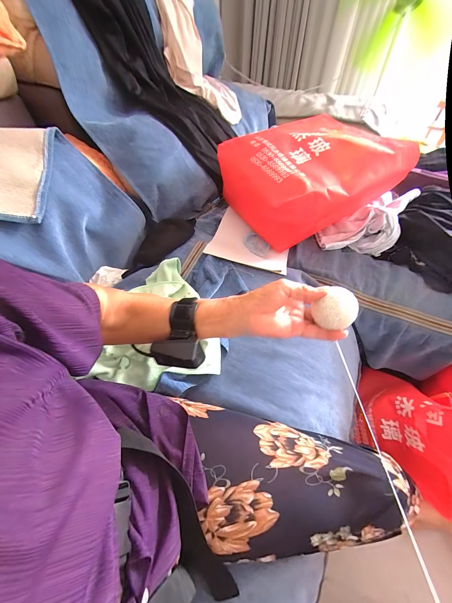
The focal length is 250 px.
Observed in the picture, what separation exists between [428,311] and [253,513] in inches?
20.92

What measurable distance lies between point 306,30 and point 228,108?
1.019 m

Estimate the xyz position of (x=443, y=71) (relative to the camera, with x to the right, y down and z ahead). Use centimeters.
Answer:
(115.0, -121.3, 130.6)

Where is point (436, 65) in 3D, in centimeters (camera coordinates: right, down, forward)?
(108.0, -120.9, 126.7)

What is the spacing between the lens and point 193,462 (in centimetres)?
30.0

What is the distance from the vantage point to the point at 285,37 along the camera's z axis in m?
1.375

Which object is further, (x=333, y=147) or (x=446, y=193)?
(x=446, y=193)

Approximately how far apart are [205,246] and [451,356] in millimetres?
593

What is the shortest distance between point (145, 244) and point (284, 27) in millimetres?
1628

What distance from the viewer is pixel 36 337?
0.195m

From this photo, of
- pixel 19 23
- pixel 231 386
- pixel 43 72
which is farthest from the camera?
pixel 43 72

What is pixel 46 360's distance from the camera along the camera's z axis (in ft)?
0.650

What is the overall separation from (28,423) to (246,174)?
0.607 m

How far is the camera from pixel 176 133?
2.142 feet

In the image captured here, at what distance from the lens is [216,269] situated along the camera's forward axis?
545 mm

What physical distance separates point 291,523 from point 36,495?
29.0 centimetres

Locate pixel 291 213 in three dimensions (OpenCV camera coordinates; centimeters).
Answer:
(13.7, -18.5, 52.1)

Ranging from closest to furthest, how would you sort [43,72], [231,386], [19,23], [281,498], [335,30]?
[281,498]
[231,386]
[19,23]
[43,72]
[335,30]

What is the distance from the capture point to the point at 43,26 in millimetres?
499

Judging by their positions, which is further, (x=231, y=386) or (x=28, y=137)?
(x=28, y=137)

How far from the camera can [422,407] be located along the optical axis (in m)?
0.497

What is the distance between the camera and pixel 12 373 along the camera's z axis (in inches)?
6.48

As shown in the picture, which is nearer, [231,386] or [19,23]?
[231,386]
